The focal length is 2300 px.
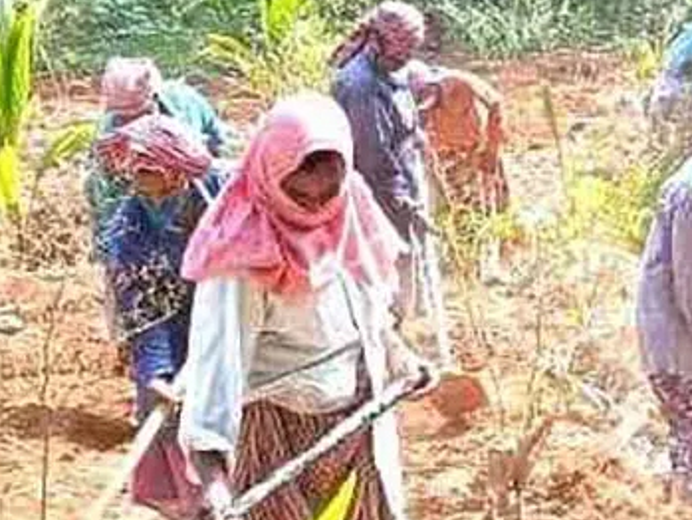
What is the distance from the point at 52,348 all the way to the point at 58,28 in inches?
273

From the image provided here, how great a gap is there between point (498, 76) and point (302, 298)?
982cm

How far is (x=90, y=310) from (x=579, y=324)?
8.38 feet

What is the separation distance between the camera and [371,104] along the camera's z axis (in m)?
7.15

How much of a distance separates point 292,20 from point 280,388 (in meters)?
7.71

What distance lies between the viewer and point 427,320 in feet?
25.5

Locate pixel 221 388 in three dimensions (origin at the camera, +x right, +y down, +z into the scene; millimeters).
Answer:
(-213, 218, 3937)

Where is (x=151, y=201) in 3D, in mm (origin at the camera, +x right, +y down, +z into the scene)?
(-449, -135, 5341)

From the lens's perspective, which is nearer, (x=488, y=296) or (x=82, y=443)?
(x=82, y=443)

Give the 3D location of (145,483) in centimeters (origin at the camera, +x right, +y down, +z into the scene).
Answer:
(-46, 51, 532)

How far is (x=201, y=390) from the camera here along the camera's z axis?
394 cm

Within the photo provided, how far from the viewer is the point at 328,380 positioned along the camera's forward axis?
412 centimetres

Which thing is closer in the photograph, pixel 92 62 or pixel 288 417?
pixel 288 417

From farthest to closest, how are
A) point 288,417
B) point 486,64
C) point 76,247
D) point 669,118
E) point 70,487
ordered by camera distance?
1. point 486,64
2. point 76,247
3. point 669,118
4. point 70,487
5. point 288,417

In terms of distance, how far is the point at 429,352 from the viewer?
7.72 m

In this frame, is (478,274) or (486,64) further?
(486,64)

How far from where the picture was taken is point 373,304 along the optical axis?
4217 mm

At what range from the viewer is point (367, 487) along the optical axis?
4223mm

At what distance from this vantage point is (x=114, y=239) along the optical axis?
5.41m

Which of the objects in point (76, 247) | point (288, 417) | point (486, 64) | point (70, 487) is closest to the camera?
point (288, 417)

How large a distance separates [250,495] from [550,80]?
32.4 feet

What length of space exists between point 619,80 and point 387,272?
30.7 feet

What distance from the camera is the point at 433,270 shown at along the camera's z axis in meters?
7.57
